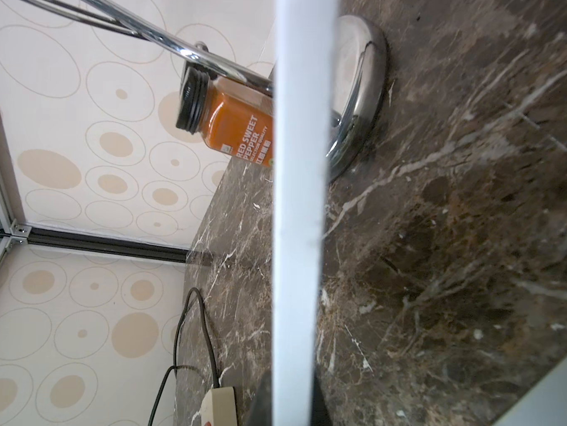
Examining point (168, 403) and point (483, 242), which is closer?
point (483, 242)

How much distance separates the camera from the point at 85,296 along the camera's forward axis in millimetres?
705

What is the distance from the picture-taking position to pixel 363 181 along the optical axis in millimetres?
209

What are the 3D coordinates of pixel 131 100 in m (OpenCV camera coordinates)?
(-0.272, -0.187, 0.514)

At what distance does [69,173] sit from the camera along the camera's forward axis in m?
0.611

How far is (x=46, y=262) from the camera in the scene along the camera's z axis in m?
0.705

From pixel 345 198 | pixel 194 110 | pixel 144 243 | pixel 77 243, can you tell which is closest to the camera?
pixel 194 110

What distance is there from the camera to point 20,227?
69.0 centimetres

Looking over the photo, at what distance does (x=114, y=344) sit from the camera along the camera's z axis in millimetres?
676

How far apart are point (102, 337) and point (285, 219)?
81.7 cm

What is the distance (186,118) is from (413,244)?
0.564ft

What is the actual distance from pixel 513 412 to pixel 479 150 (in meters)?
0.107

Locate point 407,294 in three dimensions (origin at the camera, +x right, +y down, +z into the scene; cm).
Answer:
(7.1, 4.4, 15.7)

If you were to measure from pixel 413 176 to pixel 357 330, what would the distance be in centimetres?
10.0

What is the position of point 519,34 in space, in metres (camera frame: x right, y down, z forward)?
(0.112, -0.078, 0.132)

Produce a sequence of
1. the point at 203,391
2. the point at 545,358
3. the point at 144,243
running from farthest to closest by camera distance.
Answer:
the point at 144,243
the point at 203,391
the point at 545,358

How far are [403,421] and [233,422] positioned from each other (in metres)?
0.243

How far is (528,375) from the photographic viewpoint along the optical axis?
105 millimetres

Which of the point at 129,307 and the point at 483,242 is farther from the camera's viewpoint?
the point at 129,307

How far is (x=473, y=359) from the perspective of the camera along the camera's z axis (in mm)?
122

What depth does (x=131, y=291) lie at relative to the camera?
76.2 cm

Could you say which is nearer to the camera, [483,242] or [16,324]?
[483,242]

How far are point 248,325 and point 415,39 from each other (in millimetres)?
314
